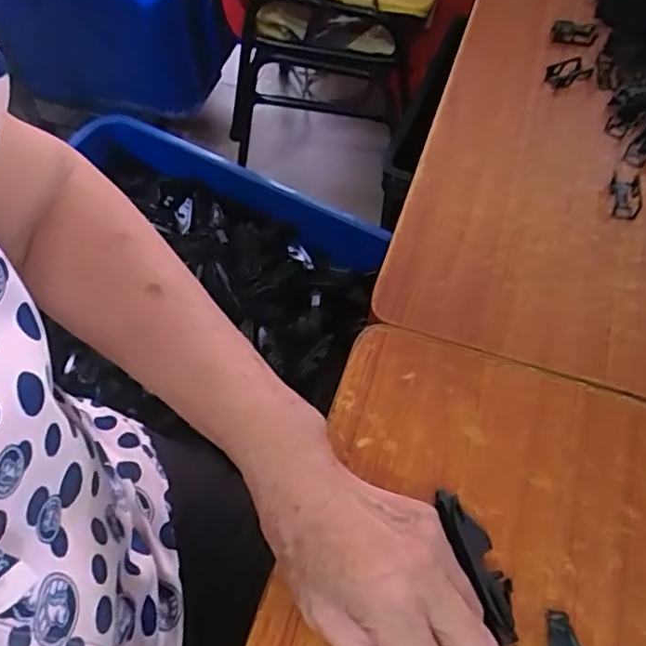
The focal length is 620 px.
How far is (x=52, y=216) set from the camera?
321 mm

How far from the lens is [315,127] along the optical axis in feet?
4.530

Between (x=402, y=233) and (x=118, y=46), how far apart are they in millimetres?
872

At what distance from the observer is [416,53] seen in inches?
47.51

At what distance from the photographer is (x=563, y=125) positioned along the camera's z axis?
1.753 feet

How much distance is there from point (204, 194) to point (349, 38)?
1.392ft

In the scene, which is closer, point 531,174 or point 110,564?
point 110,564

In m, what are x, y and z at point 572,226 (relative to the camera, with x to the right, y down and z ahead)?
(0.191, -0.074, 0.468)

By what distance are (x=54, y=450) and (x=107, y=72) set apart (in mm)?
1037

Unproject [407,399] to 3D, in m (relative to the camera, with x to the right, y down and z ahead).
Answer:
(0.053, 0.048, 0.388)

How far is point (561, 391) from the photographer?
39.1cm

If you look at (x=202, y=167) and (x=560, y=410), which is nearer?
(x=560, y=410)

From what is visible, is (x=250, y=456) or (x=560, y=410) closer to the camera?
(x=250, y=456)

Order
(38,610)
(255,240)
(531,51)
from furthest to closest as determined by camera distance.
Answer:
1. (255,240)
2. (531,51)
3. (38,610)

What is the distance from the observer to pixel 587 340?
0.414 meters

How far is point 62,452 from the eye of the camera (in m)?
0.287

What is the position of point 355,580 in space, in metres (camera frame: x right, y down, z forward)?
(0.014, 0.114, 0.274)

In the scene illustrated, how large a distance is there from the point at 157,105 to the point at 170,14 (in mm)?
171

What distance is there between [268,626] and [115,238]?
8.60 inches

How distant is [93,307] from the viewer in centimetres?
32.4

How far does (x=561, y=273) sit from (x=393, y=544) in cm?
24.6

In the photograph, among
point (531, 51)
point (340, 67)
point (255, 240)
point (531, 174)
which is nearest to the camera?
point (531, 174)

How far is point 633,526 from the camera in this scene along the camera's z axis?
1.133 feet
